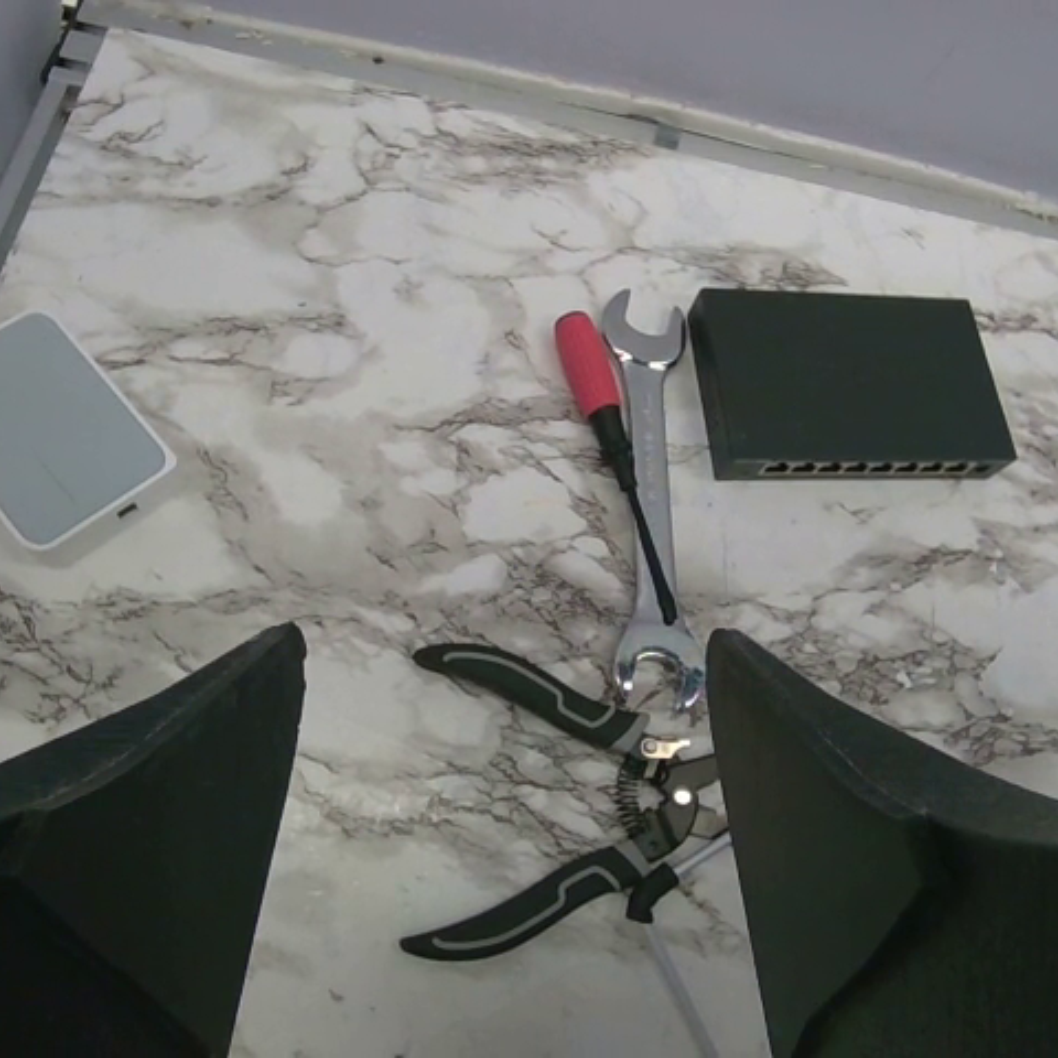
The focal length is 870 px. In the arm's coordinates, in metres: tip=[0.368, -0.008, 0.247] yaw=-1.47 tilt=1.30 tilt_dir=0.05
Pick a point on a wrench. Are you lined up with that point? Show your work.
Wrench: pixel (646, 353)
Where the gripper would land, going straight down: (425, 808)
Gap right in the image ~ 0.102 m
Gap up in the image ~ 0.228 m
Image right, in the arm's axes = (cos(yaw), sin(yaw)) = (cos(-1.47), sin(-1.47)) = (0.101, -0.995)
Image up, in the arm's axes = (-sin(yaw), cos(yaw)) = (0.995, 0.101)
Move = gap right * image right + gap up * image up = 0.102 * (0.101, -0.995) + 0.228 * (0.995, 0.101) = (0.237, -0.078) m
New position = tip + move = (0.368, -0.008) + (0.237, -0.078) = (0.605, -0.086) m
Distance to move = sqrt(0.237**2 + (-0.078)**2) = 0.250 m
Lined up (within 0.02 m)? 0.250 >= 0.02, so no
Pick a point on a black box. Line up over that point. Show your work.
Black box: pixel (823, 384)
Where the gripper would land, going straight down: (425, 808)
Gap right in the image ~ 0.189 m
Gap up in the image ~ 0.207 m
Image right, in the arm's axes = (cos(yaw), sin(yaw)) = (cos(-1.47), sin(-1.47)) = (0.101, -0.995)
Image up, in the arm's axes = (-sin(yaw), cos(yaw)) = (0.995, 0.101)
Move = gap right * image right + gap up * image up = 0.189 * (0.101, -0.995) + 0.207 * (0.995, 0.101) = (0.225, -0.167) m
New position = tip + move = (0.368, -0.008) + (0.225, -0.167) = (0.593, -0.175) m
Distance to move = sqrt(0.225**2 + (-0.167)**2) = 0.280 m
Lined up to begin with (within 0.02 m)? 0.280 >= 0.02, so no
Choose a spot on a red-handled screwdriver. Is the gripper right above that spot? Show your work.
Red-handled screwdriver: pixel (583, 347)
Where the gripper would land, going straight down: (425, 808)
Gap right in the image ~ 0.067 m
Gap up in the image ~ 0.221 m
Image right, in the arm's axes = (cos(yaw), sin(yaw)) = (cos(-1.47), sin(-1.47)) = (0.101, -0.995)
Image up, in the arm's axes = (-sin(yaw), cos(yaw)) = (0.995, 0.101)
Move = gap right * image right + gap up * image up = 0.067 * (0.101, -0.995) + 0.221 * (0.995, 0.101) = (0.227, -0.044) m
New position = tip + move = (0.368, -0.008) + (0.227, -0.044) = (0.595, -0.052) m
Distance to move = sqrt(0.227**2 + (-0.044)**2) = 0.231 m
Lined up (within 0.02 m)? 0.231 >= 0.02, so no
